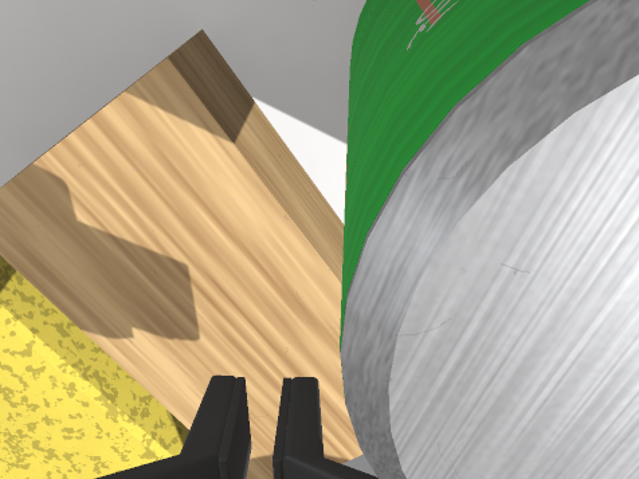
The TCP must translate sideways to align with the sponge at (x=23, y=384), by 68 mm to the left.
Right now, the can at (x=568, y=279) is 102 mm from the gripper tips.
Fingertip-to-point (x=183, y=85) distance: 70 mm.
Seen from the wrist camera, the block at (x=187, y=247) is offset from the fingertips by 19 mm to the left.
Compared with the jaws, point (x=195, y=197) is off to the left.
